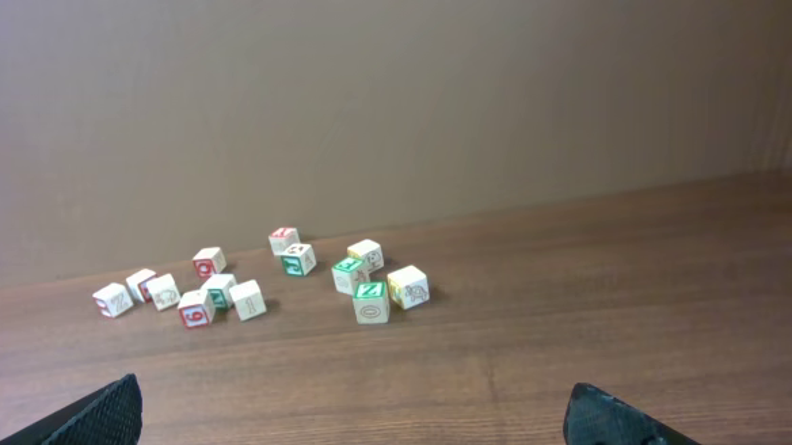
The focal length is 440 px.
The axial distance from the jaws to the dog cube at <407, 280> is 31 cm.
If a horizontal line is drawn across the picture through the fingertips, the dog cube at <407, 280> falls above it.
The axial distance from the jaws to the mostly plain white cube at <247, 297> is 34 cm.
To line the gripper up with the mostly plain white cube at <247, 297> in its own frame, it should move 12 cm to the left and 18 cm down.
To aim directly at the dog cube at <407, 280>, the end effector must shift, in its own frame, down.
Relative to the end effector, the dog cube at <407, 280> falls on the right.
